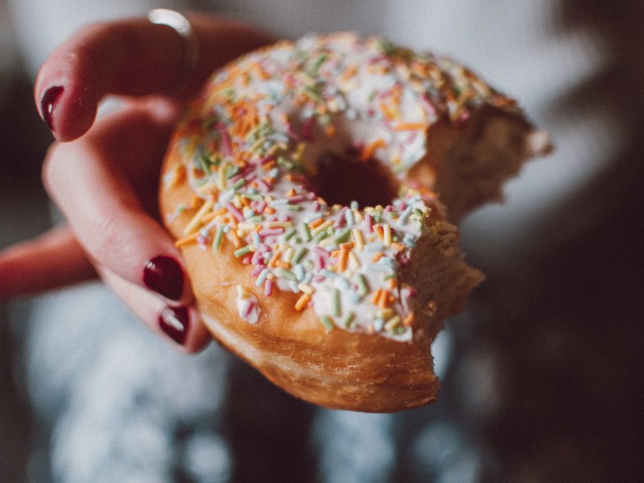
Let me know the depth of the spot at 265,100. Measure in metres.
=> It's 0.18m away.
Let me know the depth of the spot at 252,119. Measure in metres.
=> It's 0.18m away.
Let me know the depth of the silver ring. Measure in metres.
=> It's 0.22m away.
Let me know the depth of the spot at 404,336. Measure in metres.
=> It's 0.15m away.
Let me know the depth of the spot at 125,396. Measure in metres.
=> It's 0.24m away.
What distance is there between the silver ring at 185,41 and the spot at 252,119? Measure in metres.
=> About 0.05m, straight-line.
